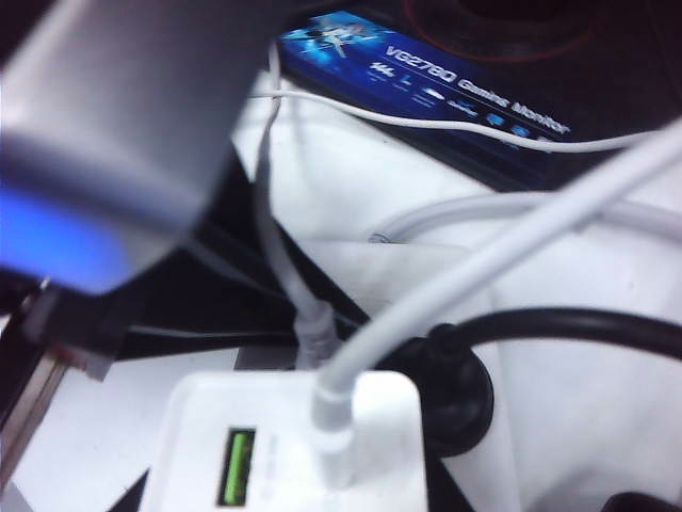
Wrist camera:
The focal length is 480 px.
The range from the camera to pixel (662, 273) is 8.5 in.
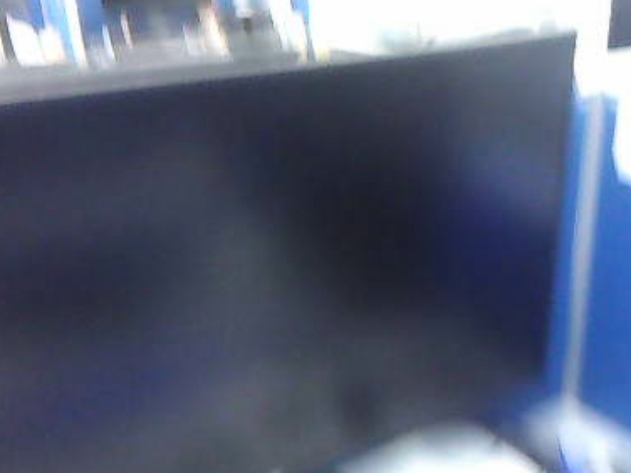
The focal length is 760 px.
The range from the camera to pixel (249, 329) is 21.9 in.
